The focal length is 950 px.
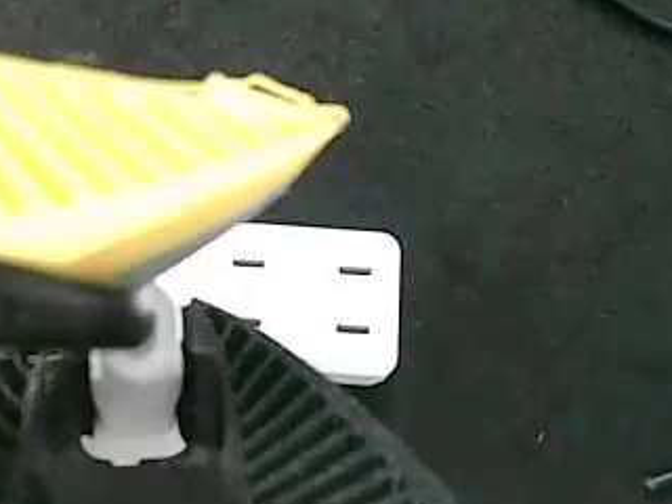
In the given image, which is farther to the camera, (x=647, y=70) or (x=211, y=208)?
(x=647, y=70)

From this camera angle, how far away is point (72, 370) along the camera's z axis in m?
0.12

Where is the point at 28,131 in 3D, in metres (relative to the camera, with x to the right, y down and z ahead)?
(-0.023, -0.009, 0.068)

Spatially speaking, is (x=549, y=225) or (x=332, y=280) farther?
(x=549, y=225)

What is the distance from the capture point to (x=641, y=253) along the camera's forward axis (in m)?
0.22

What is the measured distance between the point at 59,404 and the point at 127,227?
5.4 centimetres

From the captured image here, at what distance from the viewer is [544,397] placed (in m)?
0.21

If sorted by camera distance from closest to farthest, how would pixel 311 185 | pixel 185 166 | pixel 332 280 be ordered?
pixel 185 166
pixel 332 280
pixel 311 185

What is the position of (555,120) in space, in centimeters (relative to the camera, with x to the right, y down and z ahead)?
(5.0, -3.0, 22.8)

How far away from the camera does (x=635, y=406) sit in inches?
8.38

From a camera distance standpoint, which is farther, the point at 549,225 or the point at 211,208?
the point at 549,225

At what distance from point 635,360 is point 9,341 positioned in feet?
0.58

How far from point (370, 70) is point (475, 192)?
0.123 feet

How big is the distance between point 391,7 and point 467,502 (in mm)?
114

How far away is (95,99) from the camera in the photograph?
0.244ft

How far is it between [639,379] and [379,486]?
129mm

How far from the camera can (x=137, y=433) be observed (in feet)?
0.42

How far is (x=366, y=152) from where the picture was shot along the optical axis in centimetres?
22.1

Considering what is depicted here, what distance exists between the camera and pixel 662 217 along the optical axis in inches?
8.86

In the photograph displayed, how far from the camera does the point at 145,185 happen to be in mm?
70

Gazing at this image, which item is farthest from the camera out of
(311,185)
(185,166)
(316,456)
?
(311,185)

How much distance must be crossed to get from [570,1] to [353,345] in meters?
0.11

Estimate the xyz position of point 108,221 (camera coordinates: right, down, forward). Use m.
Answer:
(-0.016, -0.002, 0.066)
